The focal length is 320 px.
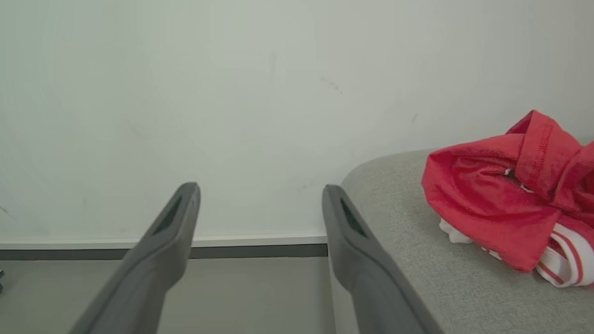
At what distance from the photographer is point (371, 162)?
526 mm

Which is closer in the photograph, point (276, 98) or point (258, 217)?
point (276, 98)

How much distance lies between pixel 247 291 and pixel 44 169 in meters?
0.587

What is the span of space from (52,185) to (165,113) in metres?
0.388

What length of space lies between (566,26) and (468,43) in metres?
0.159

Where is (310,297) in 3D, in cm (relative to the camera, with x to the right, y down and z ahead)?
(2.8, 28.8, 69.4)

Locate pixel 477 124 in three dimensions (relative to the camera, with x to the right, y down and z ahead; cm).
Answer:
(35.1, -8.3, 64.7)

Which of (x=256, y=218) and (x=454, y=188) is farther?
(x=256, y=218)

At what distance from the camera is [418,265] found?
0.315 meters

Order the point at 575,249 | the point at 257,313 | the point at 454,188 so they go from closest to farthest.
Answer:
the point at 575,249
the point at 454,188
the point at 257,313

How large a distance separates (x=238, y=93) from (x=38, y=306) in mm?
726

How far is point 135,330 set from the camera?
62mm

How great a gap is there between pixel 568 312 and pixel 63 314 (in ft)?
2.986

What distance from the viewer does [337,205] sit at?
0.104 meters

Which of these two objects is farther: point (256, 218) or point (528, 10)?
point (256, 218)

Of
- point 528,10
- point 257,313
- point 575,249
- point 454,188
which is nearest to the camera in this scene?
point 575,249

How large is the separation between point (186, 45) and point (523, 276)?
60.5 cm

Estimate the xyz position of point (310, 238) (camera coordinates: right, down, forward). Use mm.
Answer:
(31, 178, 780)

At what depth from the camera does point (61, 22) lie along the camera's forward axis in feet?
1.870

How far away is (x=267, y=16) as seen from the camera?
566 millimetres

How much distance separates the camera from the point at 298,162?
693 millimetres

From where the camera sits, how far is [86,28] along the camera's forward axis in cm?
57.5

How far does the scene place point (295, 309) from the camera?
0.668m
